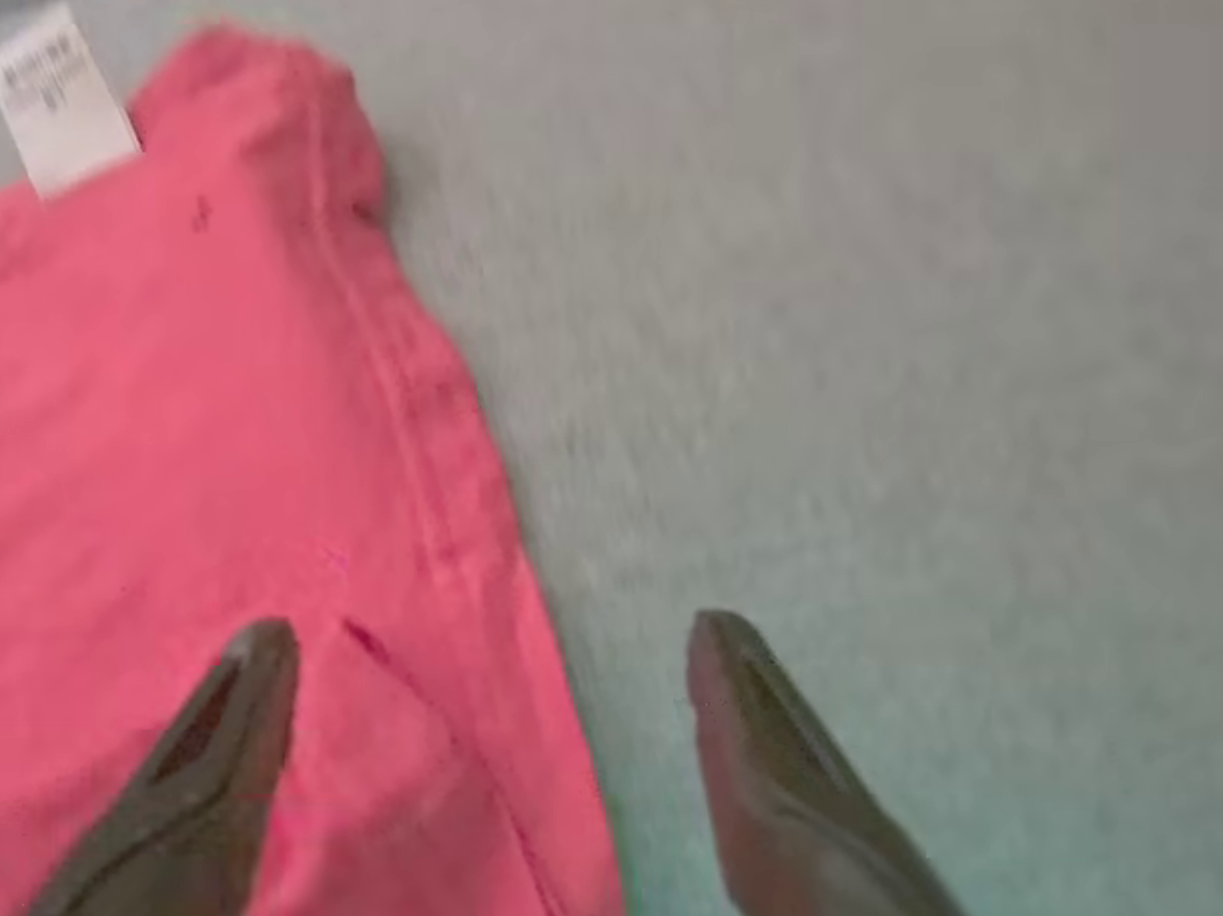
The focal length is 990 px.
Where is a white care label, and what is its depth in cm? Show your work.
Pixel: (71, 131)
Opposite edges: (20, 31), (91, 172)
Size in the image = √((91 − 20)² + (172 − 31)²) = 158 px
Actual size ≈ 3.5 cm
Depth = focal length × actual size ÷ size in the image = 990 × 3.5 ÷ 158 = 21.9 cm
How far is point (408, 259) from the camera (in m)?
0.207
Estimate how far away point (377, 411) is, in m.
0.174
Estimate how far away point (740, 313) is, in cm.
18.3
